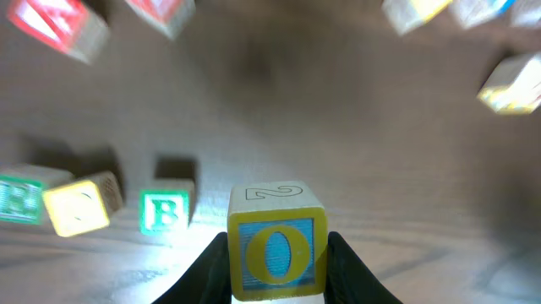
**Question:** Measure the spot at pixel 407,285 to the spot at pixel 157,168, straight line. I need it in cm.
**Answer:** 23.7 cm.

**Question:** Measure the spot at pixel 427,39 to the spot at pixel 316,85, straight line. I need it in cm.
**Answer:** 10.0 cm.

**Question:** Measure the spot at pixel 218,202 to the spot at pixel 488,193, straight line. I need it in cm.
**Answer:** 24.0 cm.

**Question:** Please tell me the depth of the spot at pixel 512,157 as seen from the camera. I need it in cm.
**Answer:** 24.6 cm.

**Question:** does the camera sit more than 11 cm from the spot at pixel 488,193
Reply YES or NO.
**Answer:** YES.

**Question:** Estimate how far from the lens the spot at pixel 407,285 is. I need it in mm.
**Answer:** 246 mm.

